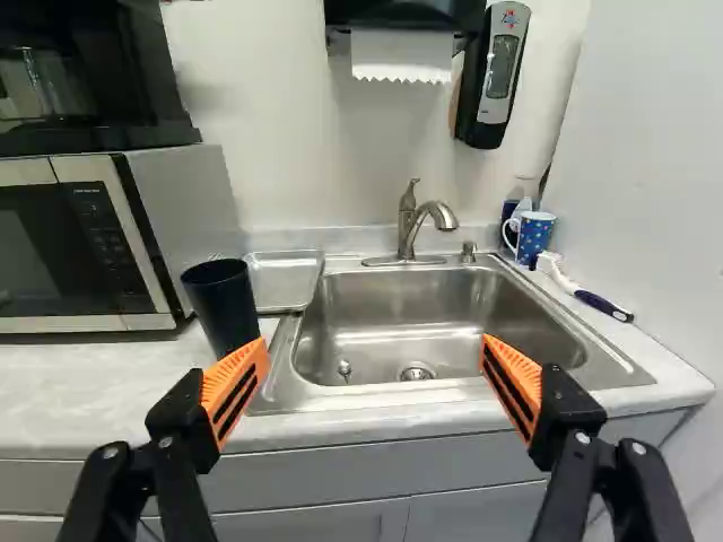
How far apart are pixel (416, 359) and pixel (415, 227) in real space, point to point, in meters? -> 0.363
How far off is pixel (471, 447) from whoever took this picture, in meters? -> 0.390
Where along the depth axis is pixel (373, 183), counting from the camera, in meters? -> 0.808
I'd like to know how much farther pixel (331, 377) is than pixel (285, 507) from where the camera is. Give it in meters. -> 0.273
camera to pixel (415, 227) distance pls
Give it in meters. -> 0.714
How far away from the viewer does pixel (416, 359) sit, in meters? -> 0.753
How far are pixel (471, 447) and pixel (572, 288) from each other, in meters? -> 0.477
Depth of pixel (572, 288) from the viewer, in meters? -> 0.643
